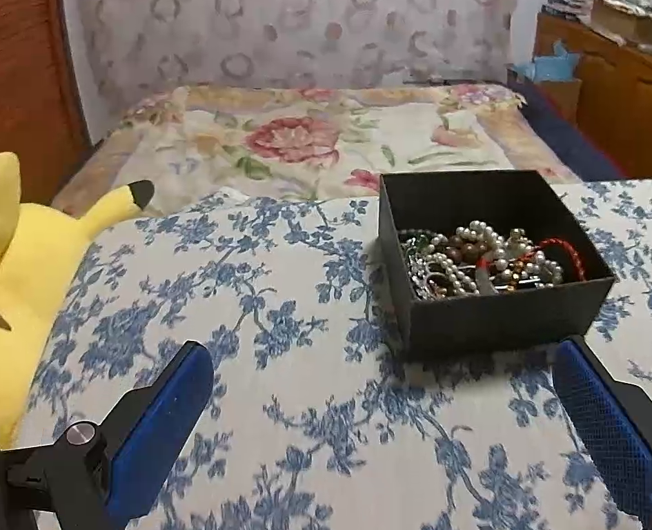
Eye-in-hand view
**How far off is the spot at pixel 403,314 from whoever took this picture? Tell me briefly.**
The range from the camera to the spot at pixel 403,314 is 9.6 inches.

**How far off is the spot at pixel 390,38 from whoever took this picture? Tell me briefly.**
The range from the camera to the spot at pixel 390,38 is 73.4 inches.

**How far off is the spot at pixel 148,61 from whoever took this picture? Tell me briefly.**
The range from the camera to the spot at pixel 148,61 is 71.4 inches.

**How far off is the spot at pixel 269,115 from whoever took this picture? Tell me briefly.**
The range from the camera to the spot at pixel 269,115 is 48.6 inches.

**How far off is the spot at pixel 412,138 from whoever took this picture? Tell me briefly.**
The range from the camera to the spot at pixel 412,138 is 42.9 inches.

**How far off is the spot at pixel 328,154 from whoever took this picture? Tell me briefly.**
The range from the camera to the spot at pixel 328,154 is 40.5 inches.

